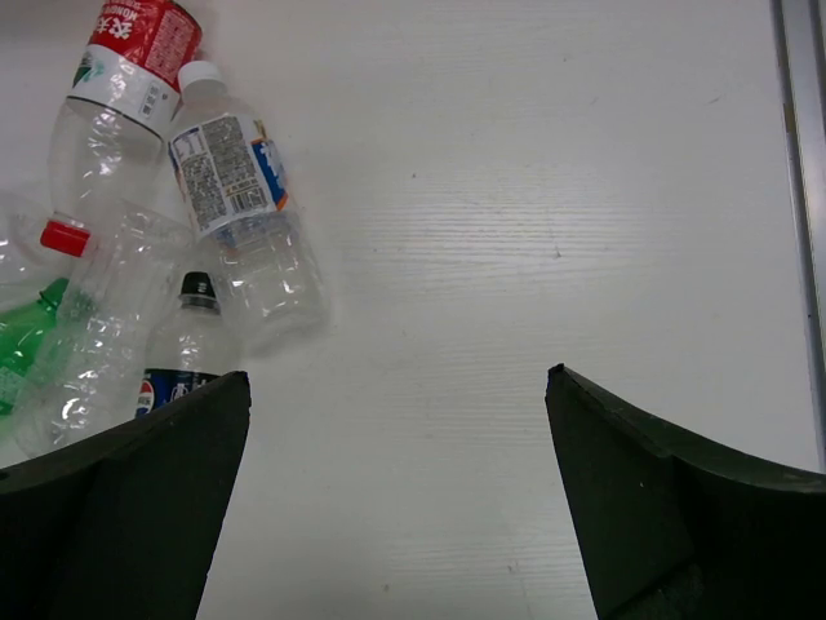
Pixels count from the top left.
Seen from the wrist camera, the red cap at column 61, row 238 is offset from the fingertips by 237 mm to the left.
Straight-line range from the fingertips to the dark label at column 164, row 386: 234 mm.
The bottle at column 256, row 252 lies to the gripper's left.
